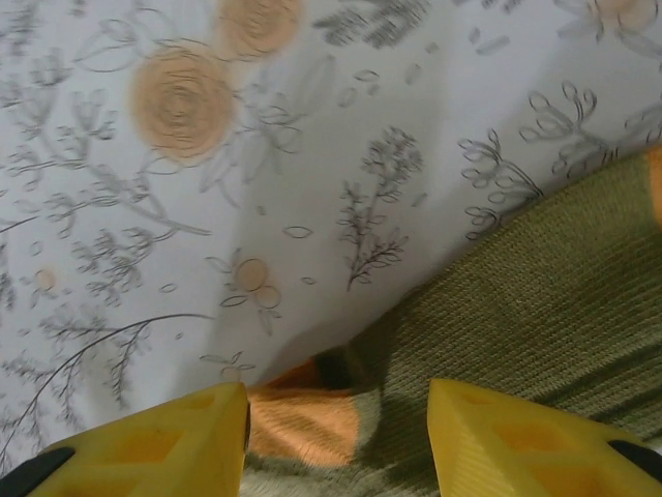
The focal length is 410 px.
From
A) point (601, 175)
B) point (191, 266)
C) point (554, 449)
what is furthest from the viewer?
point (191, 266)

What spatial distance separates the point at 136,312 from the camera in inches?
6.34

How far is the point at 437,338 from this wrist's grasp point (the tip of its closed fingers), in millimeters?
47

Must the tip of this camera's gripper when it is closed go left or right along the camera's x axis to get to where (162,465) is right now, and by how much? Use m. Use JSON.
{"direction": "left", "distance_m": 0.027}

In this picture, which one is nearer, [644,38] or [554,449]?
[554,449]

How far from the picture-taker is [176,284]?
0.508 ft

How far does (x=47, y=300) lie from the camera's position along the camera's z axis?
170 mm

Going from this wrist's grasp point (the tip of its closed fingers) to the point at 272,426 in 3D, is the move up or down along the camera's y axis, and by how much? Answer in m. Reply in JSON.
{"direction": "down", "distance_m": 0.019}

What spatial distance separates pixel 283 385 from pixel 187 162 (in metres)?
0.086

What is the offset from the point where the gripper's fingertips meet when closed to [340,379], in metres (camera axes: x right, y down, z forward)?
(0.001, 0.007, 0.038)

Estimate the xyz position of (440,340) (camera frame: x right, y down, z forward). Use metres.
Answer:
(0.034, 0.029, 0.128)

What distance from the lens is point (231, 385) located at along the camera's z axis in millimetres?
87

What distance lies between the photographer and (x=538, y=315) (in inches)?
4.71

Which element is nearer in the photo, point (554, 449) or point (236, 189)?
point (554, 449)

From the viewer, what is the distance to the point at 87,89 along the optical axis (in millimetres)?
148

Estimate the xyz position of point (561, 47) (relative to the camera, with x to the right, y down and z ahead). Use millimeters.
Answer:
(65, -58, 115)

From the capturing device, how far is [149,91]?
143 millimetres

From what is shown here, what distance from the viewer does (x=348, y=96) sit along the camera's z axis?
0.129 metres

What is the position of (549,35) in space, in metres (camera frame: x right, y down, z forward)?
(0.062, -0.061, 0.115)

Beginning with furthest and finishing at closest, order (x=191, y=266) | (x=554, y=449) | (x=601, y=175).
(x=191, y=266) → (x=601, y=175) → (x=554, y=449)

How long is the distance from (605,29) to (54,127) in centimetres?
18.9

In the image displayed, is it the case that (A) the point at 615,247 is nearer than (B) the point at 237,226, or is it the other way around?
(A) the point at 615,247

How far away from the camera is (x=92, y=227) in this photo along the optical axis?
15.9 cm

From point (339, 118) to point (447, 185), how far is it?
0.134 ft

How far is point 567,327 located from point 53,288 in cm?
19.3

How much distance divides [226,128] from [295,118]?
0.025 meters
